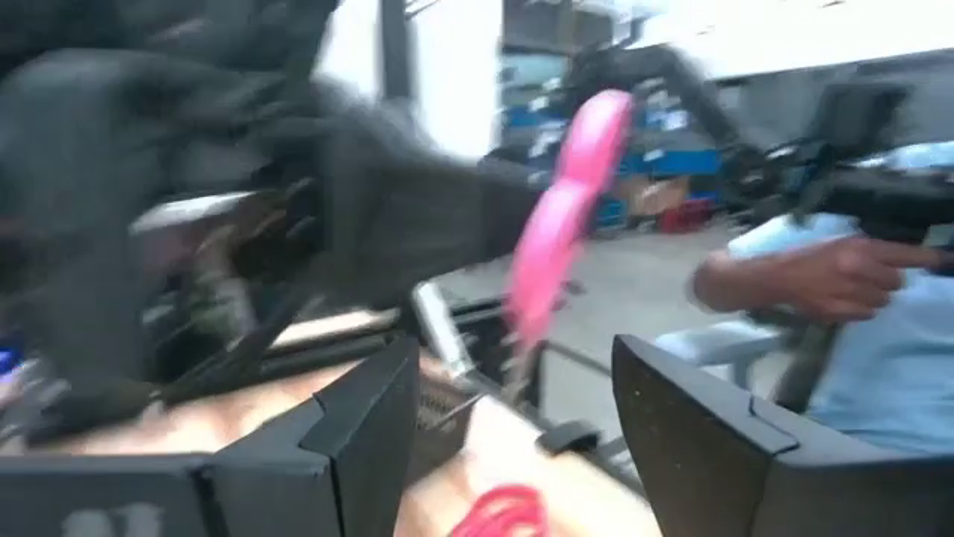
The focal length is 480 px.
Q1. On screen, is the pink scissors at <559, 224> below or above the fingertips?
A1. above

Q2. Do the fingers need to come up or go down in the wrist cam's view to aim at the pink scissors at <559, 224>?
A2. up

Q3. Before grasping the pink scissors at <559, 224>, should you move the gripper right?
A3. yes

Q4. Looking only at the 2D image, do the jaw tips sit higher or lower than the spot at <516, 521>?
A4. higher

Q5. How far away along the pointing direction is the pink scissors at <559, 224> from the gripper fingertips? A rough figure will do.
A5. 29 millimeters

